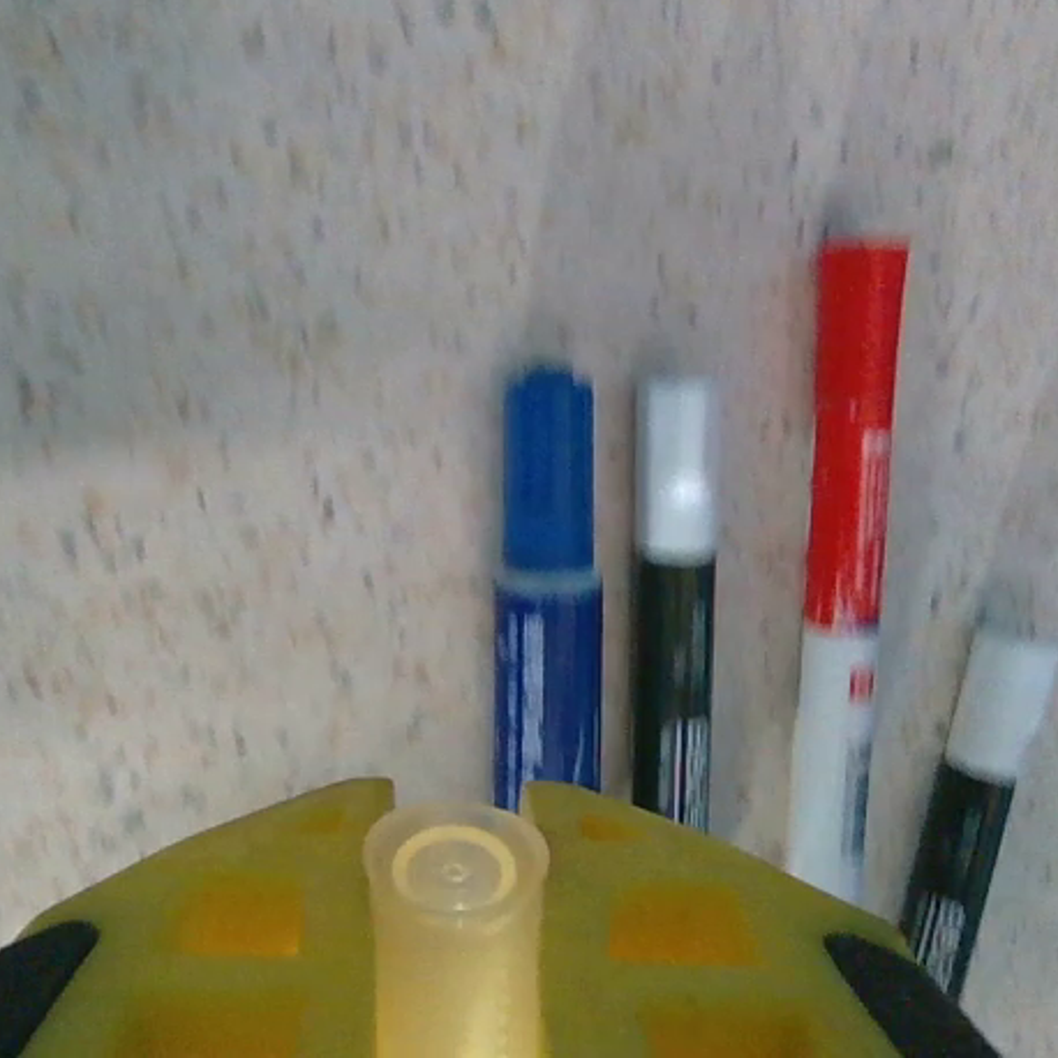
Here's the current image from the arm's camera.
Q: Quick question, how long is the blue cap at [548, 405] in centimetres? Use a full sentence.
A: At full length, the blue cap at [548, 405] measures close to 3 centimetres.
Q: check: width of the blue cap at [548, 405] < 3 centimetres? Yes or no?
A: Yes
Q: Actual length of the white cap at [677, 405], please. Report lengths in centimetres. Use a full sentence.
A: The overall length of the white cap at [677, 405] works out to 3 centimetres.
